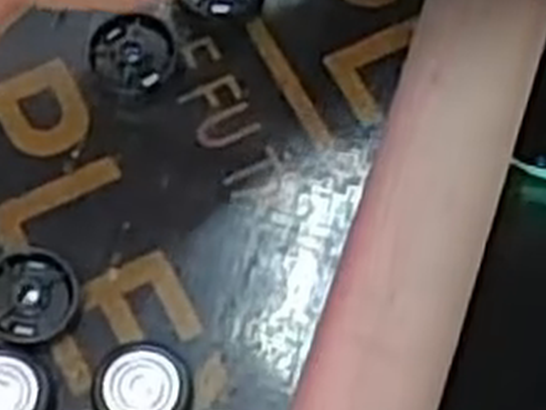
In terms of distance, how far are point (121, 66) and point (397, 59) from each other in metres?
0.075

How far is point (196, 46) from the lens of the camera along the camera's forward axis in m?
0.344

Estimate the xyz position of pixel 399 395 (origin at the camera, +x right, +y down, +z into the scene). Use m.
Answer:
(0.030, 0.045, 0.298)

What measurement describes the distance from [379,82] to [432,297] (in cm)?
6.7

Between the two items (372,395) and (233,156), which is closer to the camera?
(372,395)

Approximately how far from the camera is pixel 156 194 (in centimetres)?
32.9

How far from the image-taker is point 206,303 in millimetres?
317

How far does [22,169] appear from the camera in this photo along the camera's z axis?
329 millimetres

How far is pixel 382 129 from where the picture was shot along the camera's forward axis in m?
0.336

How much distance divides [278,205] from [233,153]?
0.019 meters

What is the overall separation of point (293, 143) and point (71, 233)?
0.207ft

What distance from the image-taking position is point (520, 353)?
1.428ft

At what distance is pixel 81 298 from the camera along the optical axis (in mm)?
316

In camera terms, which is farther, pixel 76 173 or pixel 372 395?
pixel 76 173

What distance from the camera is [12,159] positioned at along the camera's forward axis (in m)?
0.331

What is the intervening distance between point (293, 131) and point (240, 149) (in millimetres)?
15

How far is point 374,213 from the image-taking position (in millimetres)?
318

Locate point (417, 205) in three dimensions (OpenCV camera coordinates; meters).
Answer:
(0.036, 0.000, 0.317)

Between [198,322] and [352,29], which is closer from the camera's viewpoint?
[198,322]

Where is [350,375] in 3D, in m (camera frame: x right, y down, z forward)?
(0.018, 0.040, 0.299)

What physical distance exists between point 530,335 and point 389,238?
0.473 feet
